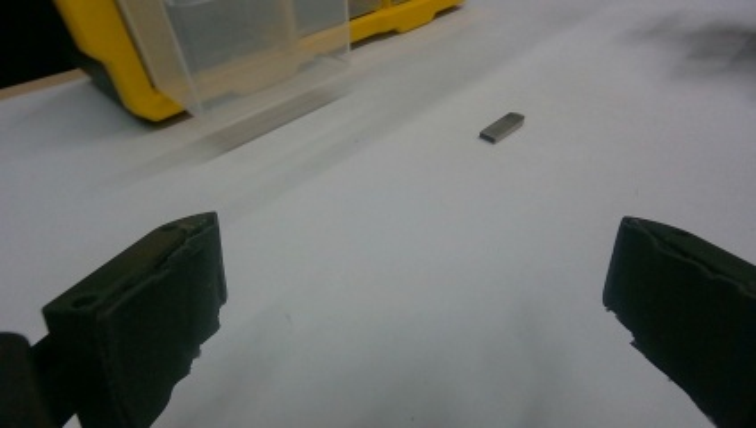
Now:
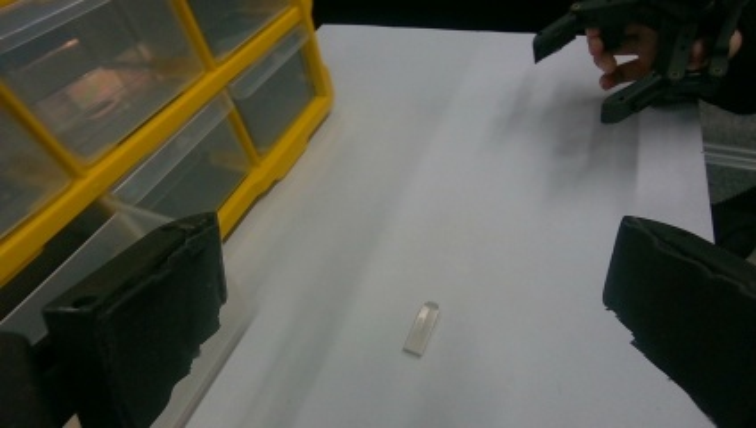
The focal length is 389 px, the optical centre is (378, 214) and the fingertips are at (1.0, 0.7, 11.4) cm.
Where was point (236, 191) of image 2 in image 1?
[364, 16]
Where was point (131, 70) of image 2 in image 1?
out of view
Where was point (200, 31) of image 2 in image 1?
out of view
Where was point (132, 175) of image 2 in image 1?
out of view
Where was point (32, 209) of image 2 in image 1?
out of view
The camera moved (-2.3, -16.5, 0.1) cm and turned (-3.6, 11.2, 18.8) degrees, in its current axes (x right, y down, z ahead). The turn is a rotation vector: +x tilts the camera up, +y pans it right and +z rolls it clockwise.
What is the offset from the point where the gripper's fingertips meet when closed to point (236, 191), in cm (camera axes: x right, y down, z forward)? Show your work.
Same point in image 1: (364, 16)
Lens distortion: small
With the camera's turn undone = (364, 16) rotated by (3.6, -11.2, -18.8) degrees = (212, 4)
Shift in y = 4 - 191 = -187 px
Pixels from centre = 4 - 214 = -210 px
Depth = (focal length * move down - pixels from centre * move ahead) / shift = (389 * (-16.5) - (-210) * 0.1) / (-187) = (-6418.5 - (-21)) / (-187) = -6397.5 / (-187) = 34.2 cm
Right of the camera = (x - centre x) * depth / focal length = (236 - 378) * 34.2 / 389 = -12.5 cm
Down from the camera = (y - centre y) * depth / focal length = (191 - 214) * 34.2 / 389 = -2.0 cm
Offset = (right, down, depth) - fingertips = (-12.5, -2.0, 34.2) - (1.0, 0.7, 11.4) = (-13.5, -2.7, 22.8) cm
Would the fingertips close on that exact spot? no
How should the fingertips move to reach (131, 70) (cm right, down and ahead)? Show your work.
Same point in image 1: out of view, so can't triangulate
Depth by eye ≈ 23.7 cm
Right of the camera ≈ -15.3 cm
Down from the camera ≈ -8.9 cm
Offset = (right, down, depth) - fingertips = (-15.3, -8.9, 23.7) - (1.0, 0.7, 11.4) = (-16.3, -9.6, 12.3) cm
Would the fingertips close on that exact spot? no
